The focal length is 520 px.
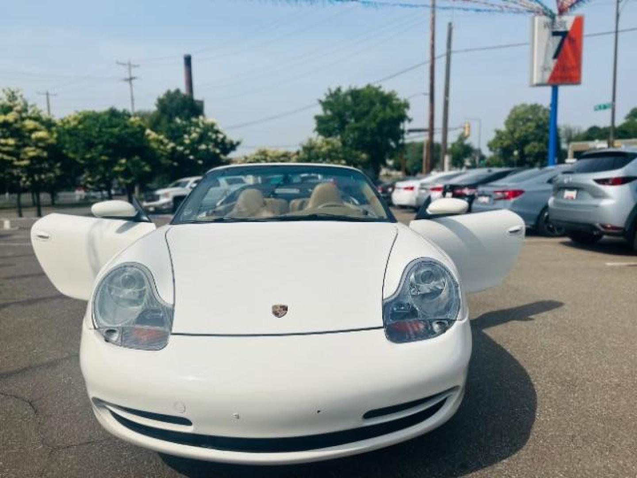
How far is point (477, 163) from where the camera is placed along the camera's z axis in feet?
206

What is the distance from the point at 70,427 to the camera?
2646mm

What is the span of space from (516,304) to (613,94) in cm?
2997

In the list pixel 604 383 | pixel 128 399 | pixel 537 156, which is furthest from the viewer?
pixel 537 156

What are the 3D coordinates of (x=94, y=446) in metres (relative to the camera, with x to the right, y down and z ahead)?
(-1.04, 0.97, 2.45)

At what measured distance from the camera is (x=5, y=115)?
19625mm

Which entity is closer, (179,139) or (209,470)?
(209,470)

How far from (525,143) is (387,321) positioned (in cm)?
7824

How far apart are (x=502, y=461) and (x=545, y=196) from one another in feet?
27.3

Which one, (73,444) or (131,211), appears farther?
(131,211)

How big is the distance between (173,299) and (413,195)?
50.5 feet

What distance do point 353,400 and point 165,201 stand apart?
2065 cm

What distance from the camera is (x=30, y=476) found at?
220 cm

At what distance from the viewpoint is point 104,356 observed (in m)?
2.04

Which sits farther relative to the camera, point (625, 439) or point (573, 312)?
point (573, 312)

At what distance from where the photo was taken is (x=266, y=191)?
3.68 metres

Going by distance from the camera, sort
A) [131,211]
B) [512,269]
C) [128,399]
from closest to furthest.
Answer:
1. [128,399]
2. [131,211]
3. [512,269]

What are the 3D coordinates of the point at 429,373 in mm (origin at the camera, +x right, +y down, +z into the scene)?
(421, 510, 1986)

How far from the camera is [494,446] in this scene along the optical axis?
237cm

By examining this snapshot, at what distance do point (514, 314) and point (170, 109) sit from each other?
51.5 meters

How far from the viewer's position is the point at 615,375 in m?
3.18

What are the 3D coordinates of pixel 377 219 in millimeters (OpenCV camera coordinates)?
(355, -115, 3133)

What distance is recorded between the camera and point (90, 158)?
2858cm
